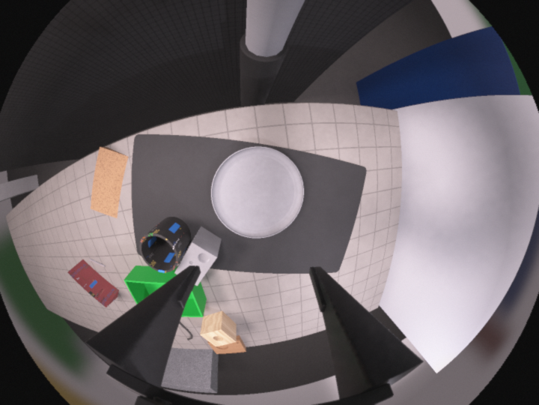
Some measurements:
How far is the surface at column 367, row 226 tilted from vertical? 90°
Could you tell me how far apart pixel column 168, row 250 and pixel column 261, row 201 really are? 20.8 centimeters
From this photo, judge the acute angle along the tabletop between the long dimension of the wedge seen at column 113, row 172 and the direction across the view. 66°
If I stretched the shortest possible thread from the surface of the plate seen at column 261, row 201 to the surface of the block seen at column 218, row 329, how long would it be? 22.7 centimeters
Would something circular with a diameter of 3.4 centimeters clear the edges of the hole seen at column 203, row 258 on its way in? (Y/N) N
